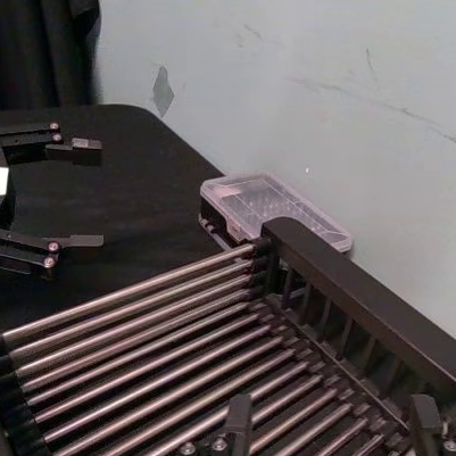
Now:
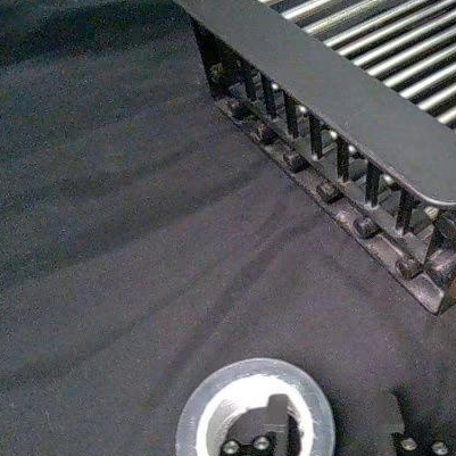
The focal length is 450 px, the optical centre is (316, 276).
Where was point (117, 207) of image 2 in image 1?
out of view
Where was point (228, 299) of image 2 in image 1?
out of view
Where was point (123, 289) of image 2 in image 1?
out of view
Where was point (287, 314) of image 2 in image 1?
out of view
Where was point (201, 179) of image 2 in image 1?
out of view
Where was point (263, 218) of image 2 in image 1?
out of view
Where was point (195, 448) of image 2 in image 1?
out of view
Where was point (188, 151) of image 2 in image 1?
out of view
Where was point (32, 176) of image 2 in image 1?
out of view
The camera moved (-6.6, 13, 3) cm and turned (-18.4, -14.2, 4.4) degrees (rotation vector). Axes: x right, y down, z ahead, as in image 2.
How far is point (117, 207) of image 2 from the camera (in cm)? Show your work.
Same point in image 1: out of view, so can't triangulate
Estimated depth ≈ 26.8 cm
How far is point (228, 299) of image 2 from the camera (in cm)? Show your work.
Same point in image 1: out of view, so can't triangulate
Estimated depth ≈ 22.8 cm
